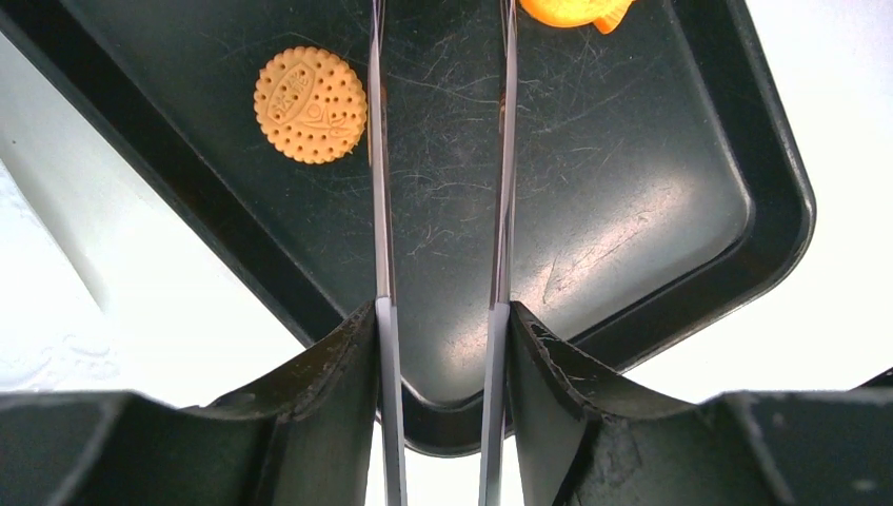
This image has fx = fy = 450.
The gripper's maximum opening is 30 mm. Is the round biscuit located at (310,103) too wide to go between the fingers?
Yes.

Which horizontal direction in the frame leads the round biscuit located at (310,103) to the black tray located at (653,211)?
Right.

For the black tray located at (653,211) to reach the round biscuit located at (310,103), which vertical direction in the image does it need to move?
Up.

